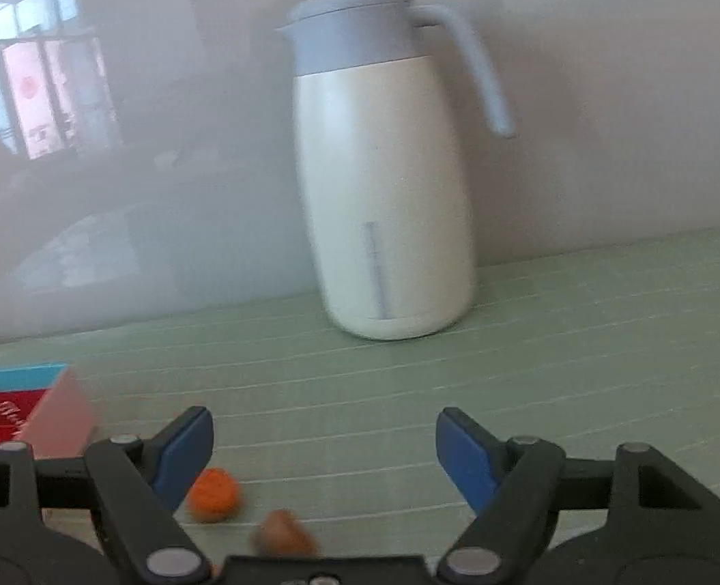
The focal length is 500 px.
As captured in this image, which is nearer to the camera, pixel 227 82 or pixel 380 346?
pixel 380 346

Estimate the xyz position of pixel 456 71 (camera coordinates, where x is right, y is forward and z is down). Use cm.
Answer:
(9.1, 43.7, -20.4)

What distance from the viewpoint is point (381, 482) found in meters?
0.279

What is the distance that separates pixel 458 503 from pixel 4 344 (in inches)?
22.80

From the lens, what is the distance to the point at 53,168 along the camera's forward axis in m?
0.477

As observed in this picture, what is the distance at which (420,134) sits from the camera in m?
0.351

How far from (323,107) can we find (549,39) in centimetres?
24.8

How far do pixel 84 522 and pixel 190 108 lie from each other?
1.244 ft

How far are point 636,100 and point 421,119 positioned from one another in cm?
27.0

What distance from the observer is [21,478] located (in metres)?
0.068

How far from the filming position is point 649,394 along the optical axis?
0.965ft

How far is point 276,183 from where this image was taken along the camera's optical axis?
48.8cm

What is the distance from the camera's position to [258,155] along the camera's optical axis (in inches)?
18.77

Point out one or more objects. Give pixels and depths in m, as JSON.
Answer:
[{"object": "grey lid", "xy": [354, 3], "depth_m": 0.314}, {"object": "box", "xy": [65, 414], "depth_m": 0.319}]

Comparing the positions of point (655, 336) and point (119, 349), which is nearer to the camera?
point (655, 336)

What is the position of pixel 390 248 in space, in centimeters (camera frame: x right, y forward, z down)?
(2.2, 37.2, -3.2)

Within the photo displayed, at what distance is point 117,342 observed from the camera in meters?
0.486

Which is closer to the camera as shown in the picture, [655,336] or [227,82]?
[655,336]
